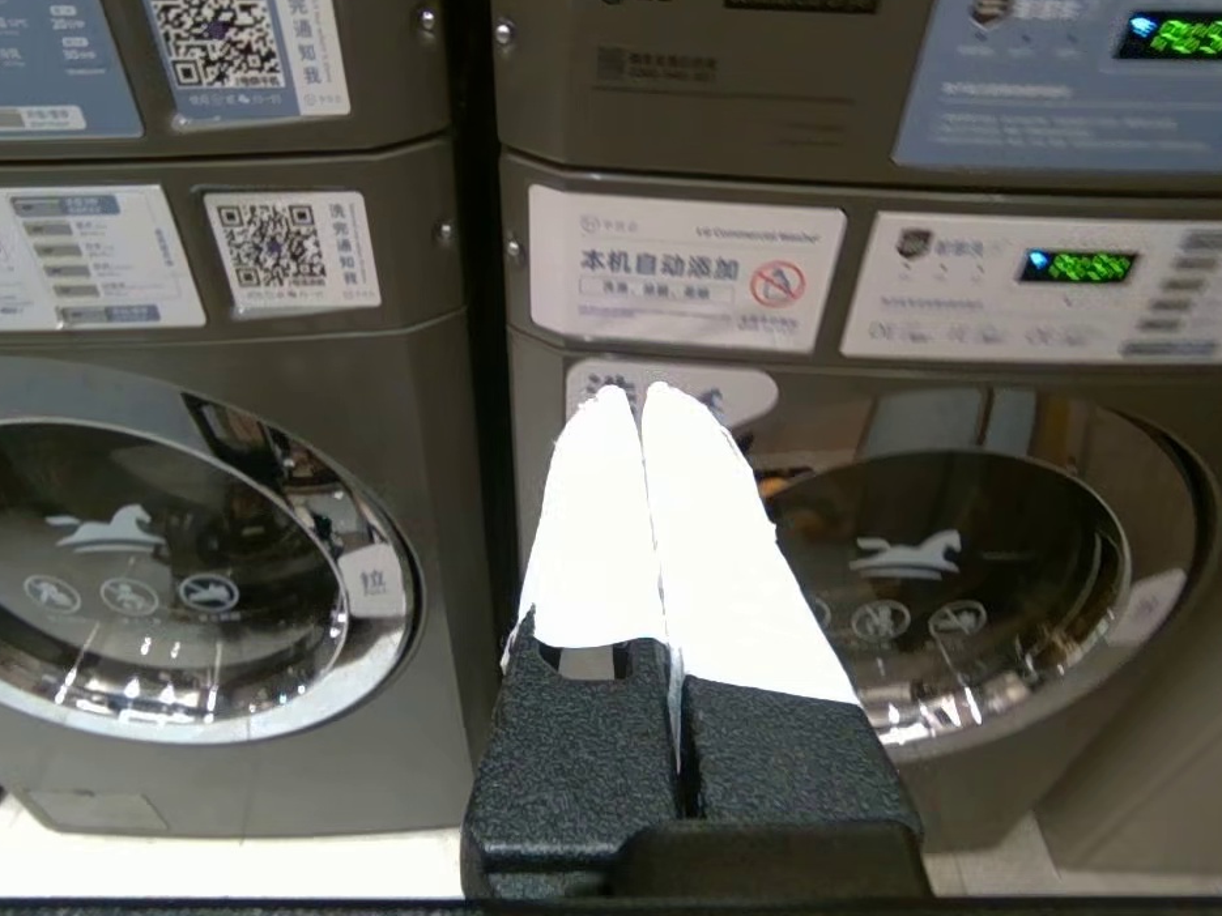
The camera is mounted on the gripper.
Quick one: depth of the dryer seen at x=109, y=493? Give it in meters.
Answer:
0.733
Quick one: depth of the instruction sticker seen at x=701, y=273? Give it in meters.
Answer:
0.552
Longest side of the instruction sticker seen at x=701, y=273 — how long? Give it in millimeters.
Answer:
194
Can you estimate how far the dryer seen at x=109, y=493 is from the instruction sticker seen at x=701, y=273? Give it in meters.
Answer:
0.538
